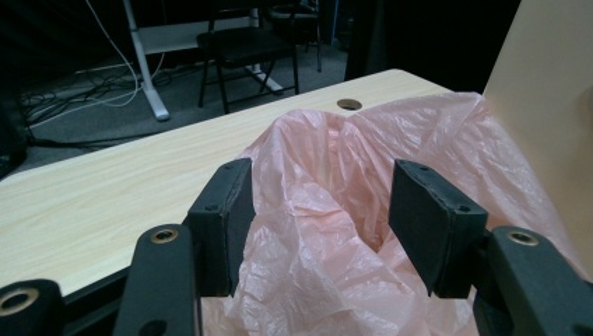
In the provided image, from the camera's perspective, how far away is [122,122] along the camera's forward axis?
1652 millimetres

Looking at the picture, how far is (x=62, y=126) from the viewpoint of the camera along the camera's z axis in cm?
159.3

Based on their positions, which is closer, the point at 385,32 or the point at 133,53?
the point at 385,32

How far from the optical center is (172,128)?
1.636 m

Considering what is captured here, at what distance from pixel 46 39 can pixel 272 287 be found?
87.22 inches

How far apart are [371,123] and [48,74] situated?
221.9 cm

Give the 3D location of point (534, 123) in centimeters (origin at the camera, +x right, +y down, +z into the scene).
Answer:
(13.2, -2.4, 16.5)

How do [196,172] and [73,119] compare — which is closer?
[196,172]

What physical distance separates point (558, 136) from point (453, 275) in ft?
0.434

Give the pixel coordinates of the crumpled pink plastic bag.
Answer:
(364, 231)

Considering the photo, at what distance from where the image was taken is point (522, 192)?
15.6cm

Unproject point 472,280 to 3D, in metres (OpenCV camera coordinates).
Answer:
(0.045, 0.029, 0.076)

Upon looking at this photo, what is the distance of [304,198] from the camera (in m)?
0.190

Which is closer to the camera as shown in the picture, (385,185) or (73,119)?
(385,185)

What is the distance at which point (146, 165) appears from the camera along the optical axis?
1.382 feet

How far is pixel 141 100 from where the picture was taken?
1855 millimetres

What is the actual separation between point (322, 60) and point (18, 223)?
2391mm

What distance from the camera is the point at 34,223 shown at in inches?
13.24
